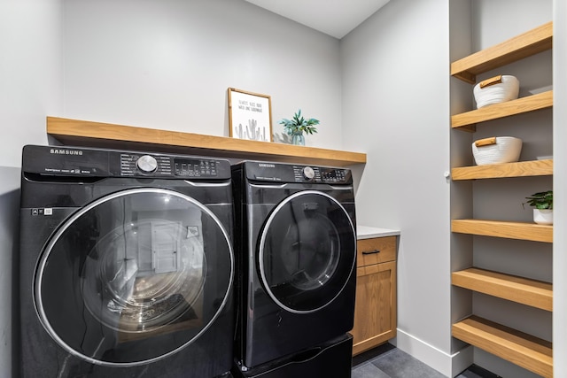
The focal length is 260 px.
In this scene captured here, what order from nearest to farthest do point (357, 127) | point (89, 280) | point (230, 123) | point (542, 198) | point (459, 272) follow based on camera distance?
point (89, 280) < point (542, 198) < point (459, 272) < point (230, 123) < point (357, 127)

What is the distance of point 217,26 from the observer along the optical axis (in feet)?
6.35

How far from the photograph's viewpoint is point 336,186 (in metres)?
1.40

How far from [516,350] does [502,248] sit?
54 cm

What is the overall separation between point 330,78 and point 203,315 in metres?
2.25

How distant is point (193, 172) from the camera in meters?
1.03

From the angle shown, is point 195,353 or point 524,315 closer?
point 195,353

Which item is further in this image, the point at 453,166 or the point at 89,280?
the point at 453,166

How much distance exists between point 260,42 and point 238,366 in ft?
7.17

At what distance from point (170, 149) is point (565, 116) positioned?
6.53ft

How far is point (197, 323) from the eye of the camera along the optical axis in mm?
996

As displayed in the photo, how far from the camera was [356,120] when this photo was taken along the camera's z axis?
7.64 ft

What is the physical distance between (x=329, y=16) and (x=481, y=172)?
66.7 inches

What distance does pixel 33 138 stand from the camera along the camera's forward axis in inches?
42.4

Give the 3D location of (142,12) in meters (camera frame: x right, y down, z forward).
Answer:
(-0.91, -1.13, 1.68)

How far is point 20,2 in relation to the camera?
93cm

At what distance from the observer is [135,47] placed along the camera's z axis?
1662 mm

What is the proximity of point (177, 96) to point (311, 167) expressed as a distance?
43.8 inches

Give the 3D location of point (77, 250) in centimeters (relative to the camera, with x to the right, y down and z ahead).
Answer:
(-64, 19, 82)

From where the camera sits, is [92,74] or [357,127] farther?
[357,127]

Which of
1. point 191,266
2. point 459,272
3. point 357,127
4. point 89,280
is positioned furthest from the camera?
point 357,127

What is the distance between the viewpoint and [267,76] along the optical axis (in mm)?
2141

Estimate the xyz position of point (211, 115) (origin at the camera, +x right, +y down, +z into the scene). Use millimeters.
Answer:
(-526, -536, 1909)
